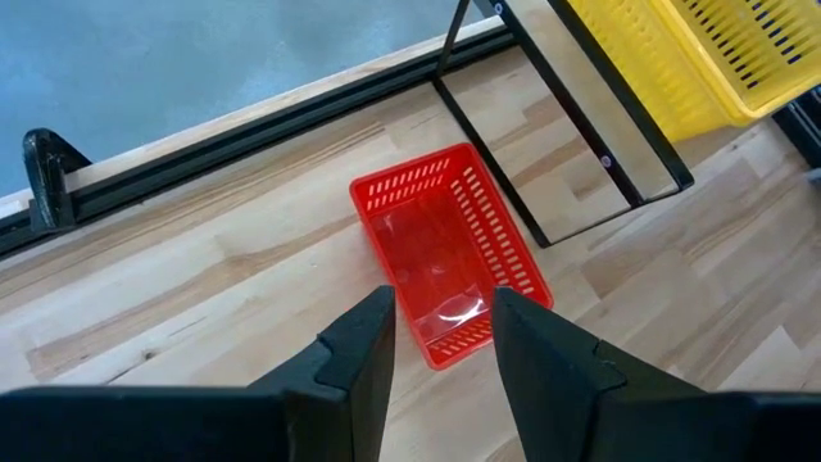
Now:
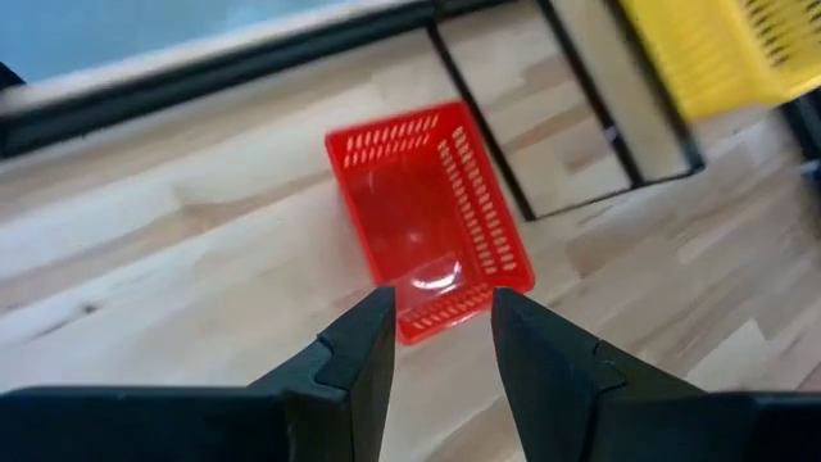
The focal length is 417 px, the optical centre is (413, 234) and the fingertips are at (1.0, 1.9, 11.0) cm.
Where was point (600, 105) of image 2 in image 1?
[592, 137]
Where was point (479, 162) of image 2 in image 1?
[489, 195]
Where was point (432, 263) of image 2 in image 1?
[457, 297]
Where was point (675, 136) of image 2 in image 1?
[661, 159]
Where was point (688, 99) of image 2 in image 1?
[670, 125]
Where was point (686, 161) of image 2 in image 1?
[674, 179]
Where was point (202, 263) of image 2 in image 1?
[245, 307]
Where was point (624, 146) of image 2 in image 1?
[618, 171]
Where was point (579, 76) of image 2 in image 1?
[566, 112]
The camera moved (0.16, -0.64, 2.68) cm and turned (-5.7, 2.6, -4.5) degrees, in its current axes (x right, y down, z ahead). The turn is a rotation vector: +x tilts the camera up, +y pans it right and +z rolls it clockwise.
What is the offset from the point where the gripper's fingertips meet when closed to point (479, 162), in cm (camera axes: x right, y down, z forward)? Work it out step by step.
In image 1: (489, 195)
Lens distortion: small
Without the rotation = (489, 195) rotated by (5.7, -2.6, 4.5) degrees = (475, 159)
Parallax in x = 475 - 479 = -4 px, too small to triangulate
Depth by eye ≈ 31.8 cm
Right of the camera = (x - centre x) · depth / focal length = (479 - 413) · 31.8 / 417 = 5.0 cm
Down from the camera = (y - centre y) · depth / focal length = (162 - 234) · 31.8 / 417 = -5.5 cm
Offset = (right, down, depth) - fingertips = (5.0, -5.5, 31.8) - (1.0, 1.9, 11.0) = (4.0, -7.4, 20.8) cm
Would closing now pinch that exact spot? no
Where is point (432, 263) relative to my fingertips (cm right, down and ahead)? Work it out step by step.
In image 1: (457, 297)
Lens distortion: small
Without the rotation = (457, 297) rotated by (5.7, -2.6, 4.5) degrees = (434, 257)
Parallax in y = 257 - 263 = -6 px, too small to triangulate
Depth by eye ≈ 34.6 cm
Right of the camera = (x - centre x) · depth / focal length = (432 - 413) · 34.6 / 417 = 1.6 cm
Down from the camera = (y - centre y) · depth / focal length = (263 - 234) · 34.6 / 417 = 2.4 cm
Offset = (right, down, depth) - fingertips = (1.6, 2.4, 34.6) - (1.0, 1.9, 11.0) = (0.6, 0.5, 23.6) cm
Would closing now pinch that exact spot? no
